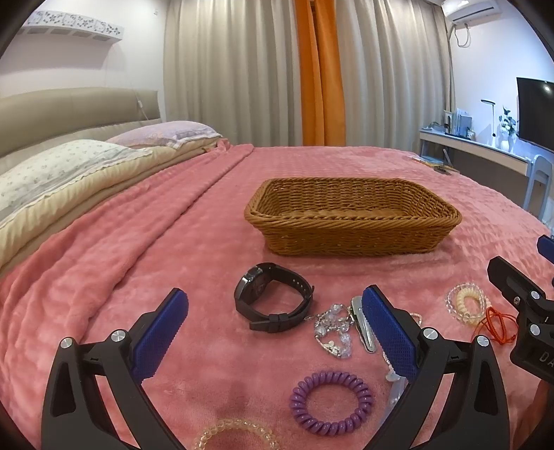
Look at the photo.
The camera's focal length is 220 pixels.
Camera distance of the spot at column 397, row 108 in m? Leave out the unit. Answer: 1.71
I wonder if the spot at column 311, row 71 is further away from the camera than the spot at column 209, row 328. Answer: yes
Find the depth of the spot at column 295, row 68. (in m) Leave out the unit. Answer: 1.60
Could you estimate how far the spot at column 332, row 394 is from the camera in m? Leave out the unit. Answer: 0.11
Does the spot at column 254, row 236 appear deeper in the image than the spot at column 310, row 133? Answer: no
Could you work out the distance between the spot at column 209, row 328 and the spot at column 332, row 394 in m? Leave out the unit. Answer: 0.12
